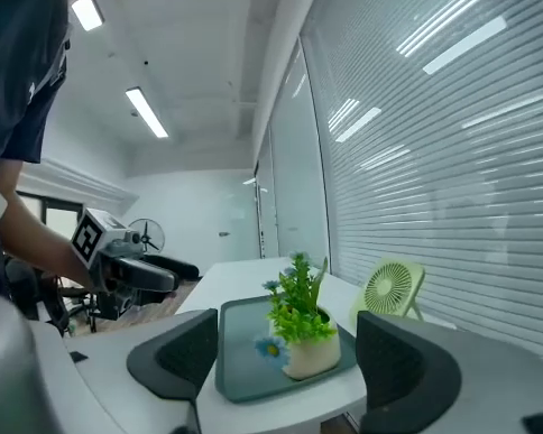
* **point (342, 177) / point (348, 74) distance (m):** 0.428
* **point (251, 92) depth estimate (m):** 2.665
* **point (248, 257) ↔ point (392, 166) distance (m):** 3.636
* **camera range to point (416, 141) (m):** 0.304
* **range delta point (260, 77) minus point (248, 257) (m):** -1.496
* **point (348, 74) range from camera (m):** 0.518
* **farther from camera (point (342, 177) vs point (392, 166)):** point (342, 177)
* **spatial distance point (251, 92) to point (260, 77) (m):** 0.432
